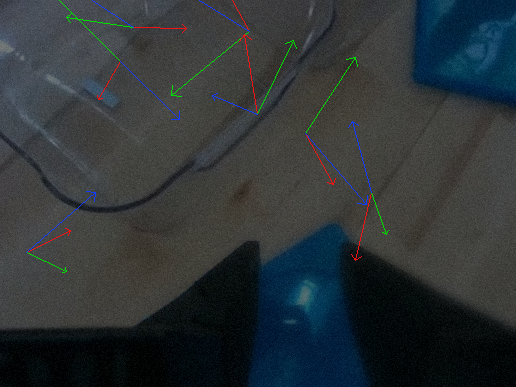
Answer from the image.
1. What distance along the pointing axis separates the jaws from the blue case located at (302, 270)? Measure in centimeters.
The approach depth from the fingertips to the blue case located at (302, 270) is about 11.2 centimetres.
